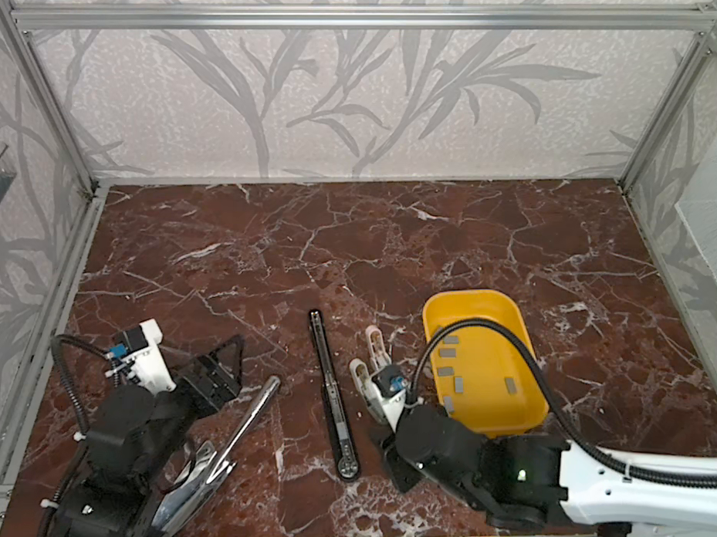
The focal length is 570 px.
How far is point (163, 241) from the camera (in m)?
1.140
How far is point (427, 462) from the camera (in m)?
0.570
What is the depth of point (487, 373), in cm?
95.2
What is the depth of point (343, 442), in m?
0.850
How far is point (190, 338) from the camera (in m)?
0.990
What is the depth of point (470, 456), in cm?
57.4
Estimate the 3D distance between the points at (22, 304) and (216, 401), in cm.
55.5
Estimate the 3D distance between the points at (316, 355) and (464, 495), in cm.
39.9
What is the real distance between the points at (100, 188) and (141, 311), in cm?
36.8
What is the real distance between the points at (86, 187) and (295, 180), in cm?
45.9
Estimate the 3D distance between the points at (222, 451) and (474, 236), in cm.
62.5
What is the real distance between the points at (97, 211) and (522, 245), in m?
0.883
